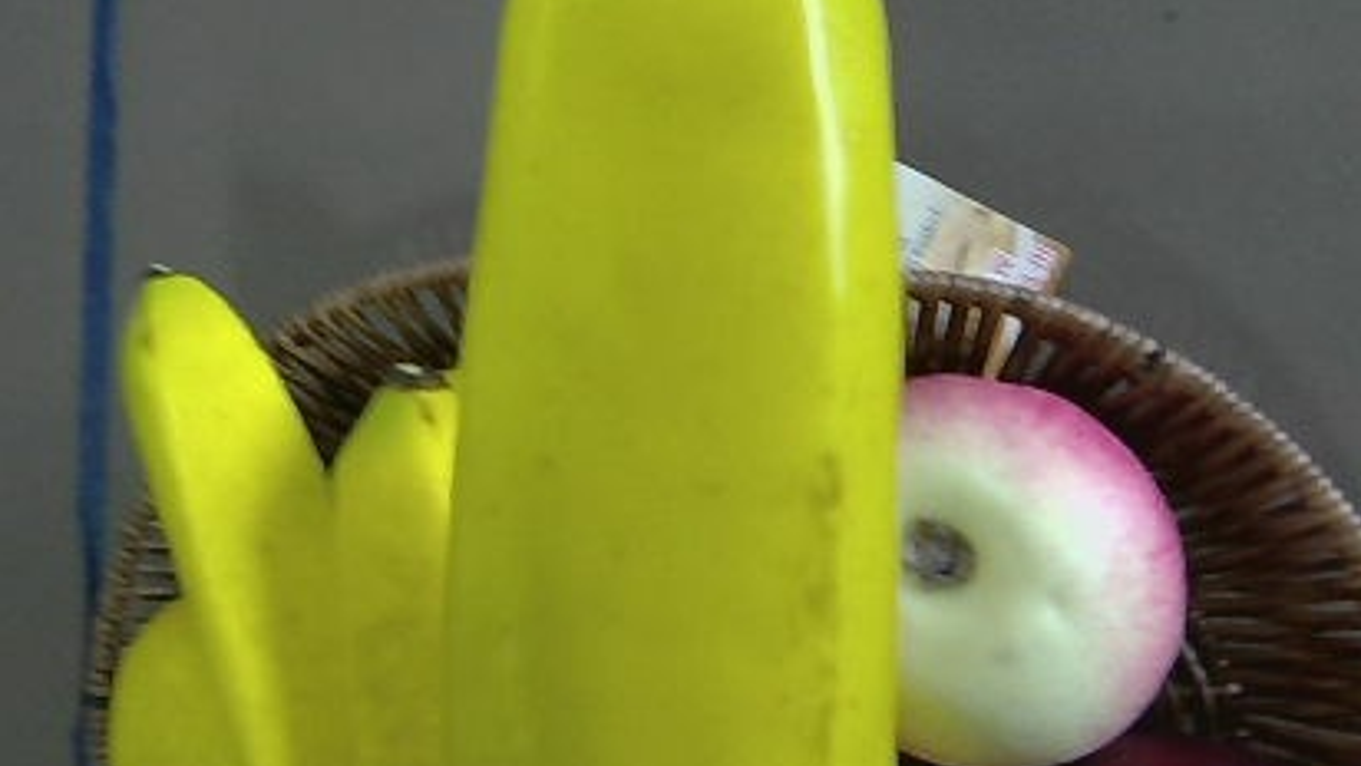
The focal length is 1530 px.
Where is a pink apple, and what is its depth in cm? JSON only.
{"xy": [1042, 562], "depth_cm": 28.8}
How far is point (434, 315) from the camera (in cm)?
36.0
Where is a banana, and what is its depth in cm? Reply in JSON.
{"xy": [675, 543], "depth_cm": 11.4}
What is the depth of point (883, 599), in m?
0.121
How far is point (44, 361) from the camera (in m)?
0.447
